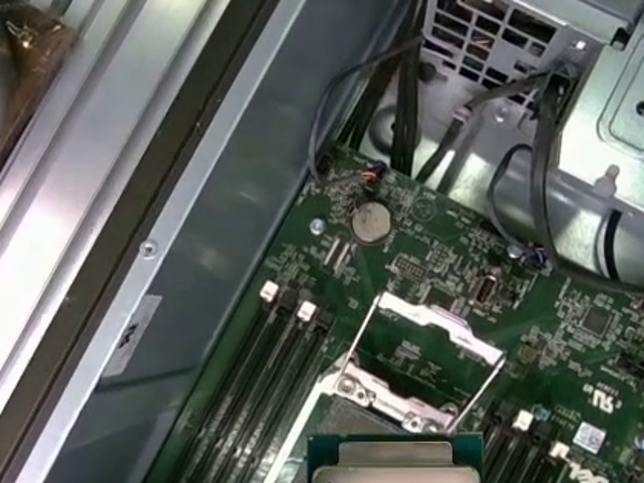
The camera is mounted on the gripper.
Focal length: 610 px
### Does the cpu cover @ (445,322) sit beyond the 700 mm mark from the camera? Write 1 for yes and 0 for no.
0

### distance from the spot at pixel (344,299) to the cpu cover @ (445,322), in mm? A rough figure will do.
52

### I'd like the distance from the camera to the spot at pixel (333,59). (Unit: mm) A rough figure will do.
264

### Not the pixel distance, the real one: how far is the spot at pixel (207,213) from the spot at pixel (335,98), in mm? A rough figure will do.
116

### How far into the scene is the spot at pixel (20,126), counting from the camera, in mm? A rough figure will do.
355

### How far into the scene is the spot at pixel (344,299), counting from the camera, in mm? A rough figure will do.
307

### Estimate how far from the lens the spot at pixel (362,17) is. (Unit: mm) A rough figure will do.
278

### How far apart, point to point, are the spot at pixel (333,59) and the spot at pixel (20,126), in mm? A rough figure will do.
198

